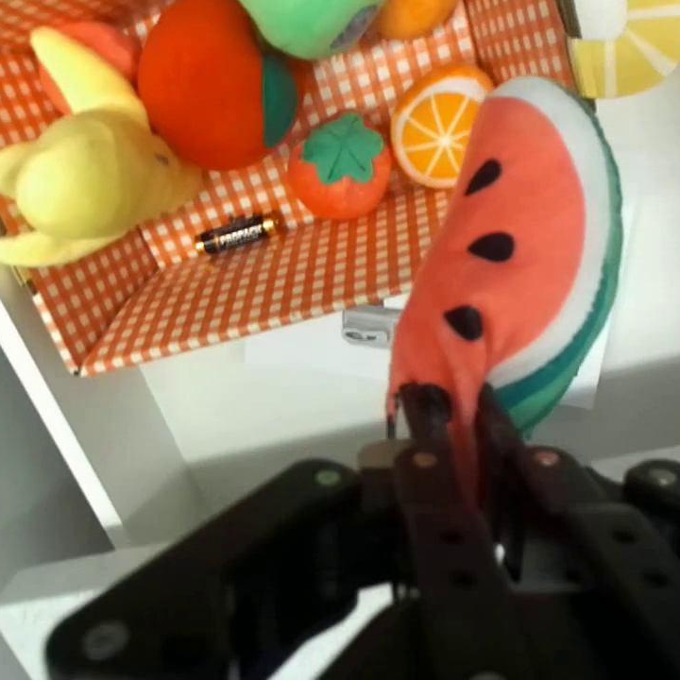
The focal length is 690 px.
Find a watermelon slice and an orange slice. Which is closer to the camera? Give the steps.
Watermelon slice: at (515, 286), depth: about 15.9 cm
Orange slice: at (439, 105), depth: about 33.3 cm
Depths: 15.9 < 33.3
Closer to the camera: watermelon slice
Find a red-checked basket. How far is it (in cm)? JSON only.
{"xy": [149, 300], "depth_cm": 38.9}
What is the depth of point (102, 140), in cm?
28.8
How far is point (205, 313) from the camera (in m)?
0.35
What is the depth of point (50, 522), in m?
0.51
